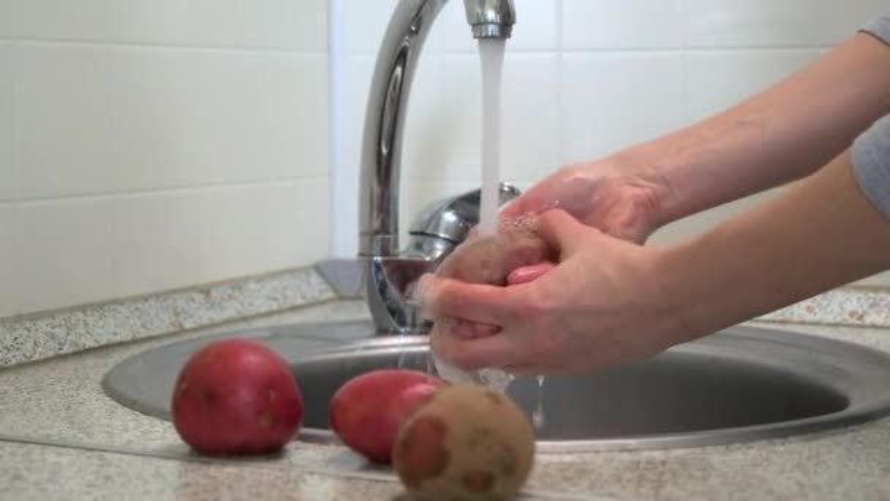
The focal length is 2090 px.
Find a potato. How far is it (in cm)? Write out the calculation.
Position in the image: (236, 399)
Edge pixels: (173, 394), (302, 405)
Size in pixels = √((302 − 173)² + (405 − 394)²) = 129 px
True size ≈ 7.2 cm
Distance = focal length × true size / size in pixels = 2090 × 7.2 / 129 = 116.7 cm
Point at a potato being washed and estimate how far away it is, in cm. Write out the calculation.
Position in the image: (496, 254)
Edge pixels: (436, 274), (545, 242)
Size in pixels = √((545 − 436)² + (274 − 242)²) = 114 px
True size ≈ 6.8 cm
Distance = focal length × true size / size in pixels = 2090 × 6.8 / 114 = 124.7 cm
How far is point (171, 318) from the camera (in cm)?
161.3
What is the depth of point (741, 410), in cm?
155.4
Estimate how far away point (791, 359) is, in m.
1.511
